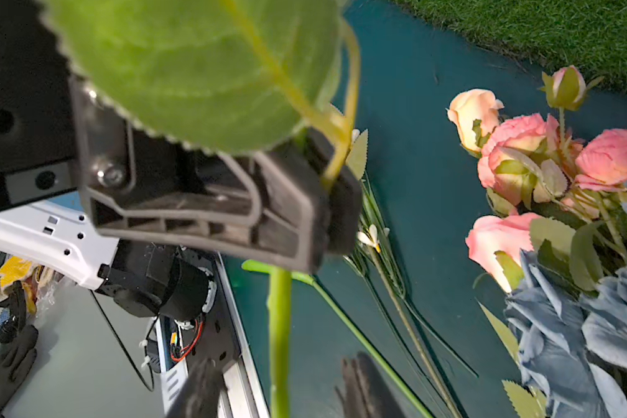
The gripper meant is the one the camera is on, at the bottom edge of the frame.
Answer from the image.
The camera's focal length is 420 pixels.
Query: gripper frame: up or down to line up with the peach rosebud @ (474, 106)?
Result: Down.
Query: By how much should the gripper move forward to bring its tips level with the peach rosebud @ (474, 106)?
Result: About 0.311 metres.
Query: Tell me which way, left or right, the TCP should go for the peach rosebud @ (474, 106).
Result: Right.
